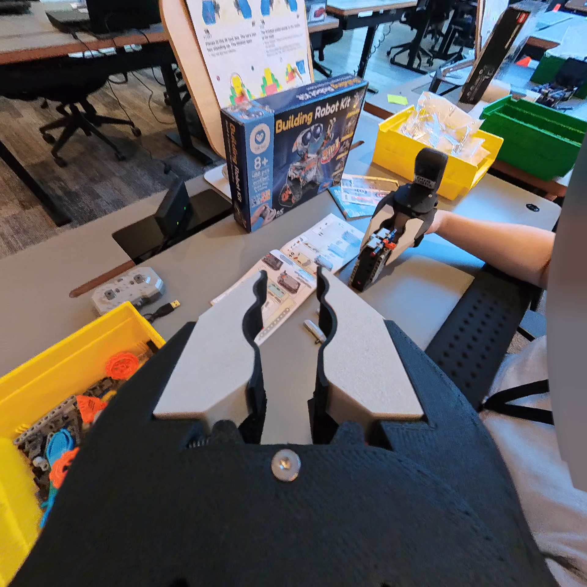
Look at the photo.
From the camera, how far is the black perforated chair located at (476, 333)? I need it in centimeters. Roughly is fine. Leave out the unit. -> 43
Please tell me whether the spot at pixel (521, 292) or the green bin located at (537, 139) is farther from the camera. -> green bin located at (537, 139)
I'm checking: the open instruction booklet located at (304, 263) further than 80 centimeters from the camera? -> No.
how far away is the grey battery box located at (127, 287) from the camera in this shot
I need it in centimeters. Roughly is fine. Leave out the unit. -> 41
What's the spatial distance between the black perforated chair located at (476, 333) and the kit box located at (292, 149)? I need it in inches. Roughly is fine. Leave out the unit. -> 19
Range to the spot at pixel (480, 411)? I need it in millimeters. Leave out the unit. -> 368
